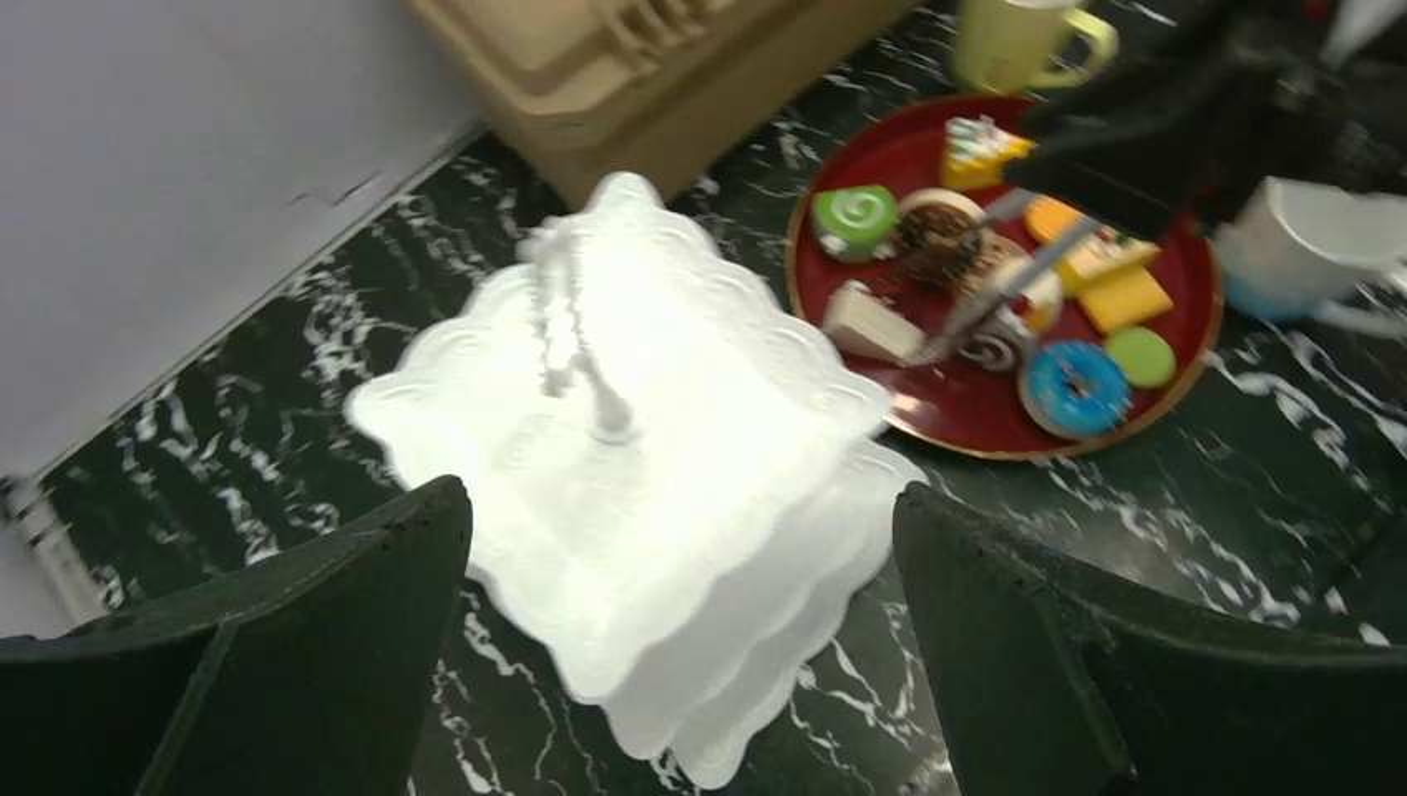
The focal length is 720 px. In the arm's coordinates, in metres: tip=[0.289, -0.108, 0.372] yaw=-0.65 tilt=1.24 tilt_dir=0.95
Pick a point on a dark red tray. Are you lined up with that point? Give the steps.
Dark red tray: at (959, 410)
Spot straight below the gripper: (709, 560)
Offset right in the image ≈ 0.165 m
Offset up in the image ≈ 0.139 m
Image right, in the arm's axes = (cos(yaw), sin(yaw)) = (cos(-0.65), sin(-0.65)) = (0.796, -0.605)
Image up, in the arm's axes = (-sin(yaw), cos(yaw)) = (0.605, 0.796)
Move = offset right · image right + offset up · image up = 0.165 · (0.796, -0.605) + 0.139 · (0.605, 0.796) = (0.215, 0.011) m
New position = tip + move = (0.289, -0.108) + (0.215, 0.011) = (0.504, -0.097) m
Length of the move = √(0.215² + 0.011²) = 0.215 m
Lined up (within 0.02 m)? 0.215 ≥ 0.02, so no
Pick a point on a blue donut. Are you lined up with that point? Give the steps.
Blue donut: at (1077, 390)
Spot straight below the gripper: (709, 560)
Offset right in the image ≈ 0.238 m
Offset up in the image ≈ 0.143 m
Image right, in the arm's axes = (cos(yaw), sin(yaw)) = (cos(-0.65), sin(-0.65)) = (0.796, -0.605)
Image up, in the arm's axes = (-sin(yaw), cos(yaw)) = (0.605, 0.796)
Move = offset right · image right + offset up · image up = 0.238 · (0.796, -0.605) + 0.143 · (0.605, 0.796) = (0.276, -0.030) m
New position = tip + move = (0.289, -0.108) + (0.276, -0.030) = (0.565, -0.138) m
Length of the move = √(0.276² + (-0.030)²) = 0.278 m
Lined up (within 0.02 m)? 0.278 ≥ 0.02, so no
